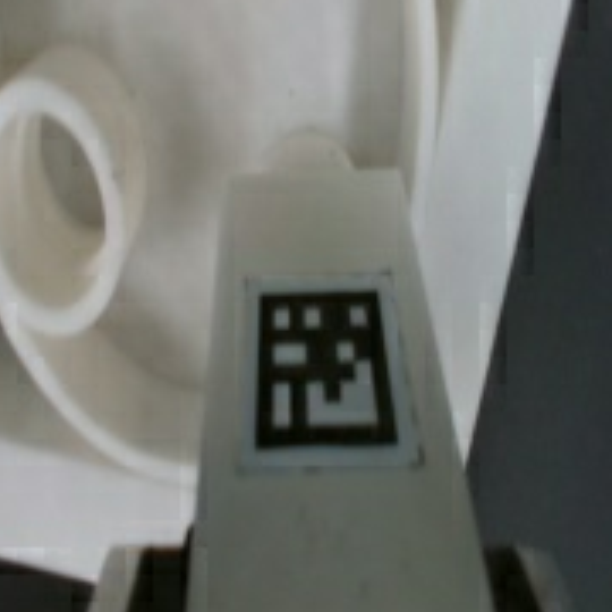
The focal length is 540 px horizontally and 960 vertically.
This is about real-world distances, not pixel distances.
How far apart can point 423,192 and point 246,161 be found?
4.7 cm

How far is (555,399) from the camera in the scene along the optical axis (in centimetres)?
16.2

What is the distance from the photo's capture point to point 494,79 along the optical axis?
10.9 cm

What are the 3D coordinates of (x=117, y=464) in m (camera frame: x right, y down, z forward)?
(-0.047, 0.022, 0.134)

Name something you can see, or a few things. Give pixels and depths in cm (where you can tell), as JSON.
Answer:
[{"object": "seat", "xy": [215, 59], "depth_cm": 13.1}, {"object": "raised ring socket", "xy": [59, 195]}]

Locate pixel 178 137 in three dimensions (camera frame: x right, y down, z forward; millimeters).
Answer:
(-32, -24, 136)

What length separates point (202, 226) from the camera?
0.464ft

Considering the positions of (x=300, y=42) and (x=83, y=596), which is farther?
(x=83, y=596)

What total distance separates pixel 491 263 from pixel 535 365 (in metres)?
0.05

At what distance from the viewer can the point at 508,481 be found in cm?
16.8

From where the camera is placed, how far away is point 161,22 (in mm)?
129

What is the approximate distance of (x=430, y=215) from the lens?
4.56 inches

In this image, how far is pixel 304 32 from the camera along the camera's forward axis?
5.07 inches

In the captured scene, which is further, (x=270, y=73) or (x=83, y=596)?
(x=83, y=596)

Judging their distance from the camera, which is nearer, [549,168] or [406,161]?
[406,161]

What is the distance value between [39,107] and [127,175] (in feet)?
0.07

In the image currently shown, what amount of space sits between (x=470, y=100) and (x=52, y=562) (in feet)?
0.39

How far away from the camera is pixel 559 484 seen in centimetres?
16.9
